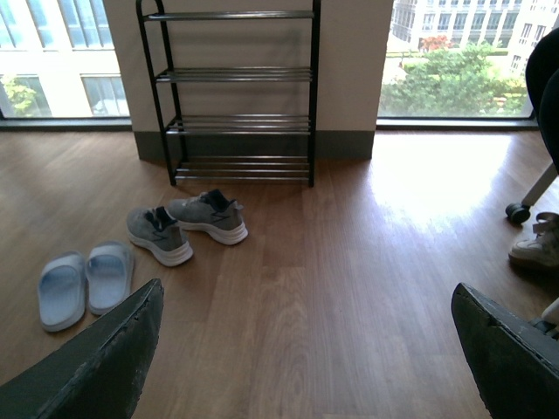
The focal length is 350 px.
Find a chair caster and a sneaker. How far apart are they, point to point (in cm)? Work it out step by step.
Chair caster: pixel (517, 211), depth ≈ 103.4 cm
Sneaker: pixel (208, 213), depth ≈ 94.5 cm
Difference across the image ≈ 90.7 cm
Depth difference = 103.4 − 94.5 = 8.9 cm
Total distance = √(difference across the image² + depth difference²) = √(90.7² + 8.9²) = 91.1 cm
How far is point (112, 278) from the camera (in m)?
0.809
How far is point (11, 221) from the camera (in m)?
1.057
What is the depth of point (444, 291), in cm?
80.8
